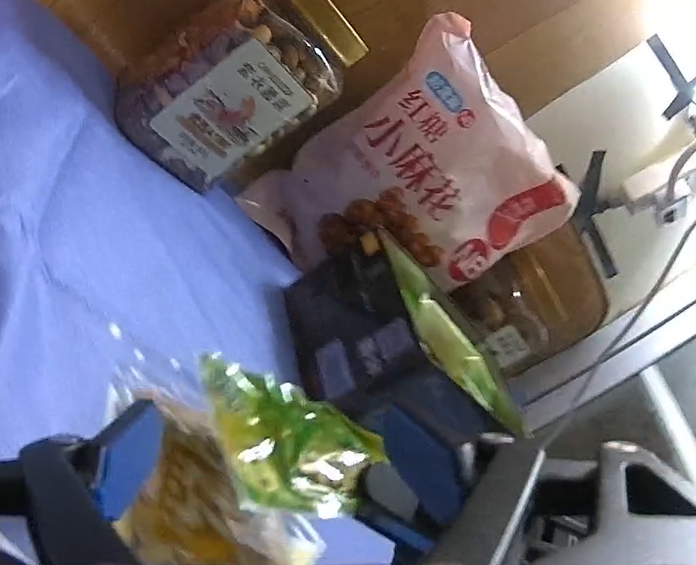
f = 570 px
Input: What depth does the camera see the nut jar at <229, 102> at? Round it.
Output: 33 cm.
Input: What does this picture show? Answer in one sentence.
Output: A gripper is near shiny snack packets on a blue-purple cloth, with a pink snack bag, a dark box and clear jars of food behind them.
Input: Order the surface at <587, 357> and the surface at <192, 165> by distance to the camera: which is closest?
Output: The surface at <192, 165>.
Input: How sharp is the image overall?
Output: Somewhat soft and blurry
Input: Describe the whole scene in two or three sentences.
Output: The tilted view shows a surface covered with a blue-purple cloth, with a clear jar of nuts, a pink bag with Chinese writing and a dark box with a green side standing on it. In the foreground, a shiny green packet and a clear packet with yellowish-brown contents are by the blue-padded jaws of a gripper. Behind the items are a brown wooden surface and, to the right, a pale area with black marks and a cable.
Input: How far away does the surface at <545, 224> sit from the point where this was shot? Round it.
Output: 52 cm.
